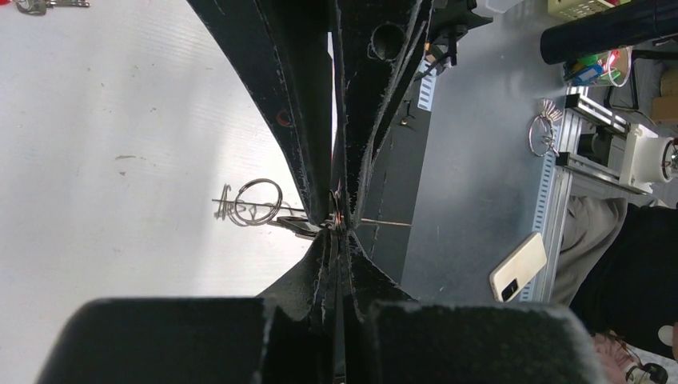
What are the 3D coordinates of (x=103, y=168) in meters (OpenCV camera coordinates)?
(-0.235, -0.026, 0.336)

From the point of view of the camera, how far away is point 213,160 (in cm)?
38.7

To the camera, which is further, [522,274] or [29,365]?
[522,274]

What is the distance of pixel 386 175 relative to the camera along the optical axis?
0.509 meters

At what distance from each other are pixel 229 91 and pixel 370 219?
252mm

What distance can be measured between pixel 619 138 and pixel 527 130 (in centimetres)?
36.9

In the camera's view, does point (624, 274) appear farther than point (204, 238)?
Yes

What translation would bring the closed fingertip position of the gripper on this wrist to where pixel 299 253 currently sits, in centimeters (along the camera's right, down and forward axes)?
(-5.6, 5.7, 30.1)

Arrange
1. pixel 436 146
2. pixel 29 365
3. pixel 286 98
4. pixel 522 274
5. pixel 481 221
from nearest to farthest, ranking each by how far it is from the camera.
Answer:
1. pixel 286 98
2. pixel 29 365
3. pixel 436 146
4. pixel 481 221
5. pixel 522 274

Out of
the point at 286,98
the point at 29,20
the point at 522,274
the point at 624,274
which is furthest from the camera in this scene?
the point at 624,274

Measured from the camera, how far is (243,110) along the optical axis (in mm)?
399

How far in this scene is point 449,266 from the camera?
596 mm

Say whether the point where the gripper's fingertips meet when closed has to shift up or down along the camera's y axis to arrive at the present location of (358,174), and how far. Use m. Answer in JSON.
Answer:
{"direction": "up", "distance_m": 0.025}

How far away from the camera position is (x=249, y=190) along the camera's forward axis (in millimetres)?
410

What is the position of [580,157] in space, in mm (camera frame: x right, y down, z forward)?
(508, -81, 736)

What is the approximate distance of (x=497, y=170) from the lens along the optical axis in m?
0.639

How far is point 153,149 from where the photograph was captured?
35.6cm

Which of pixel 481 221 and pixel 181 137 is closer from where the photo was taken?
pixel 181 137

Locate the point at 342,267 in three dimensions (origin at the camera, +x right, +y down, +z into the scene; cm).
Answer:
(0.0, 2.1, 10.0)

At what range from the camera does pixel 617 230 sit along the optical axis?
34.15 inches

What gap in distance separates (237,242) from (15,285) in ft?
0.657

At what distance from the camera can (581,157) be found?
738 mm

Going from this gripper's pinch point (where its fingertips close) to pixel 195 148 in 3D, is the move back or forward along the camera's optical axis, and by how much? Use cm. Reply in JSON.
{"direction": "forward", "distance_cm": 22.8}

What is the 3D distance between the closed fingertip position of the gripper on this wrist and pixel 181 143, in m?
0.289

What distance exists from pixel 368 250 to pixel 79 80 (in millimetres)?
386

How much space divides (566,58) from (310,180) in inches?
29.26

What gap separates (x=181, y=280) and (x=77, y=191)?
134mm
